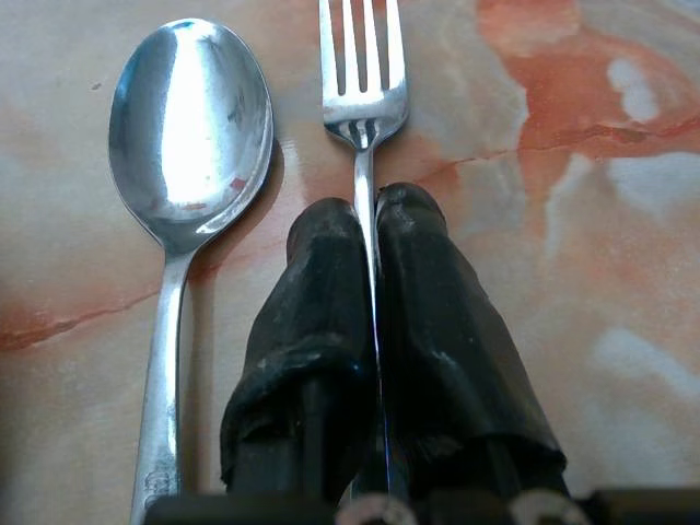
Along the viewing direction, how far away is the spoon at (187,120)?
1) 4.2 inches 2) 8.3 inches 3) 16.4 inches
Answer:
1)
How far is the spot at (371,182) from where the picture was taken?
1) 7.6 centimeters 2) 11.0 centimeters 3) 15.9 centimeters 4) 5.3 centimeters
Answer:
2)
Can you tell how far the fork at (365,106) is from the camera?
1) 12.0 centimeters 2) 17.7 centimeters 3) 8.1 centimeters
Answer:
1)
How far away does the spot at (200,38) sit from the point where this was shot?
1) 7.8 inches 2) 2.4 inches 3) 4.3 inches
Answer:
3)
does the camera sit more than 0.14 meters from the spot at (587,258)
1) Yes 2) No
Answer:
2)
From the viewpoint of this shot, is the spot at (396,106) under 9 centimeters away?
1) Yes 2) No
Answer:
2)
